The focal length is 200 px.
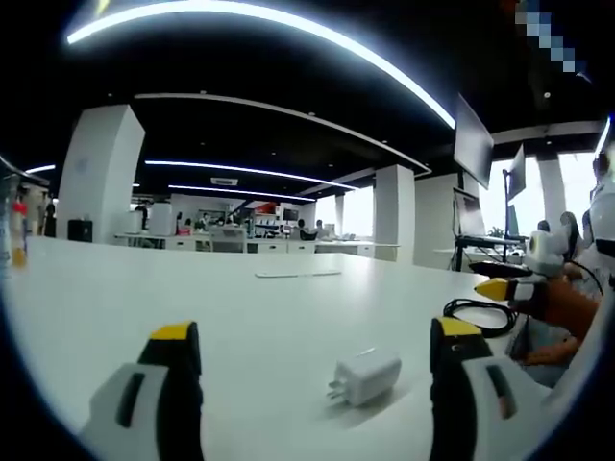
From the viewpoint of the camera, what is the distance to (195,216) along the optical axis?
17.519 ft

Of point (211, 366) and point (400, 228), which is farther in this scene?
point (400, 228)

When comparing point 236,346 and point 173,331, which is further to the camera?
point 236,346

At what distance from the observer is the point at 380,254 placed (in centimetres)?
434.0

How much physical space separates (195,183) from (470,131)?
20.633 ft

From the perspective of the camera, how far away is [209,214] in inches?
217.06

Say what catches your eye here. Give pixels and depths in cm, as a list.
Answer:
- small white cube charger adapter (365,375): 11.3 cm
- broad white desk (144,288): 31.5 cm

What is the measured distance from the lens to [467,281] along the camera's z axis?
493mm

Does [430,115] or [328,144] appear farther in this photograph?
[328,144]

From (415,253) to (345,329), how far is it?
18.166 feet

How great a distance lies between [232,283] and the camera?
475 millimetres

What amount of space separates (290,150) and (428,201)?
3.83 metres

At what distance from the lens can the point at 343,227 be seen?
6.24 metres

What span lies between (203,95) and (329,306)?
283.8 cm

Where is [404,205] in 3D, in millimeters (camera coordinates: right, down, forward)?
(2184, -580, 4435)

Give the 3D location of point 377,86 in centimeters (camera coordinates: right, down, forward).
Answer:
(86.6, -189.4, 209.8)

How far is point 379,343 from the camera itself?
0.22m

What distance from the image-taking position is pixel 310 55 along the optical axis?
5.377ft
